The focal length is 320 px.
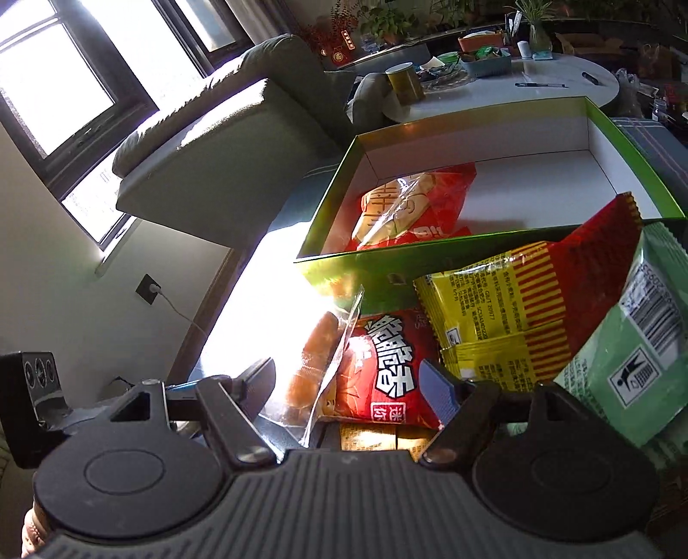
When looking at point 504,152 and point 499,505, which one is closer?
point 499,505

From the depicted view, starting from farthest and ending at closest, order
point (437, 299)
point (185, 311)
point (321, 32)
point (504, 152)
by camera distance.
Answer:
point (321, 32)
point (185, 311)
point (504, 152)
point (437, 299)

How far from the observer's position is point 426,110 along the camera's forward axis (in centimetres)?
71.2

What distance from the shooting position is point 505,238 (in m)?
0.157

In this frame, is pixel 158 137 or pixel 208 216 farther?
pixel 208 216

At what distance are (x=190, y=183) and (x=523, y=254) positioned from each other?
25.44 inches

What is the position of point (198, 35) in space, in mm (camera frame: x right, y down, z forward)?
(-851, -1425, 1252)

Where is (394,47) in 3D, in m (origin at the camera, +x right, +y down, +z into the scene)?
(0.316, -1.591, 1.681)

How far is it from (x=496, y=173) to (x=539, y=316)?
0.754 feet

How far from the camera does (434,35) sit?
1.565 metres

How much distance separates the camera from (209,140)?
473 millimetres

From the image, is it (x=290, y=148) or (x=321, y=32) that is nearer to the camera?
(x=290, y=148)

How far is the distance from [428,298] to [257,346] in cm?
17.4

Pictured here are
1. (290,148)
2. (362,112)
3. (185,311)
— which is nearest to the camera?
(290,148)

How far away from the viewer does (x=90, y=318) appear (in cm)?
75.0

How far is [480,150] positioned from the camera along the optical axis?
30.3 cm

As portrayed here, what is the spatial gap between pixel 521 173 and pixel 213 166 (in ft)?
1.710

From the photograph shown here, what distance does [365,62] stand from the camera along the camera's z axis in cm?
180.4

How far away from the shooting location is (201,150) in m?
0.495

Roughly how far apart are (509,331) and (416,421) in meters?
0.070

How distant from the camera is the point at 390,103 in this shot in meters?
0.840

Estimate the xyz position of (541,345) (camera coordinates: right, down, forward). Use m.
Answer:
(0.084, 0.026, 0.118)

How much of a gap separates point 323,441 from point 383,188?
0.660 ft
